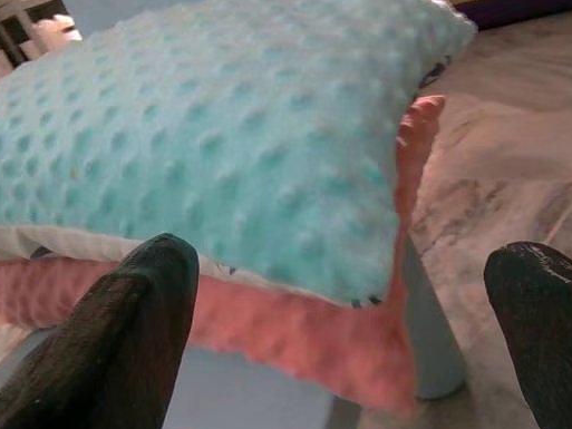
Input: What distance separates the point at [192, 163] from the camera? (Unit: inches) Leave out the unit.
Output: 6.9
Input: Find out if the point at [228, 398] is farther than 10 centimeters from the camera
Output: yes
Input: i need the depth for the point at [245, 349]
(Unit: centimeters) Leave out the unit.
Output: 23.5
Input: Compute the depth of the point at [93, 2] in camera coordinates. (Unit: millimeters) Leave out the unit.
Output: 485
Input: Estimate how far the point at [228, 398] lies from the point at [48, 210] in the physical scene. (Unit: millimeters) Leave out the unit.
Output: 132
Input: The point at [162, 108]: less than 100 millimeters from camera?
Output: no
